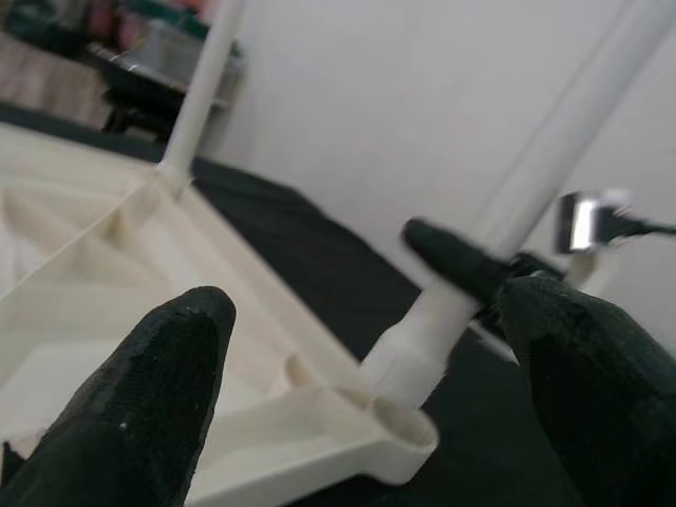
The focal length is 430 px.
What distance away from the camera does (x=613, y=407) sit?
0.064 meters

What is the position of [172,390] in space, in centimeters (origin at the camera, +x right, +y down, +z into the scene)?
(-2.7, 2.2, 6.8)

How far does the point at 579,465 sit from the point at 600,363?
17 mm

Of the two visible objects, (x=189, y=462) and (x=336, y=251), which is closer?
(x=189, y=462)

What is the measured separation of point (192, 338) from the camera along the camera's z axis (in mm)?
76

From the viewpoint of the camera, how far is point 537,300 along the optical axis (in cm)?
8.5

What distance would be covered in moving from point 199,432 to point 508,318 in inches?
2.63

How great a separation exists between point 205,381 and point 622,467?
6.8 cm

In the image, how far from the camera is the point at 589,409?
6.8 cm

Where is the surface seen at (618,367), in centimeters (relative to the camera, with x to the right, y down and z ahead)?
(4.2, 1.7, 6.5)

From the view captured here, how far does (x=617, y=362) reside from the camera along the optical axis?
2.56 inches

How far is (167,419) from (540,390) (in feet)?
0.213

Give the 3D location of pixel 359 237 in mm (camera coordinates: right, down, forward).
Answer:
(37, -31, 882)

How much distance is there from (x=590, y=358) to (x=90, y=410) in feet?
0.246

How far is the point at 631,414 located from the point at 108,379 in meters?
0.076

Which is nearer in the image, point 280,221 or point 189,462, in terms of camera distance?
point 189,462

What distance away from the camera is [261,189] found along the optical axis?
0.855 m

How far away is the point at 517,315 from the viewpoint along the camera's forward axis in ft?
0.297

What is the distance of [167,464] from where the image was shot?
0.211 ft

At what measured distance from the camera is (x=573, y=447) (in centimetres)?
7.0
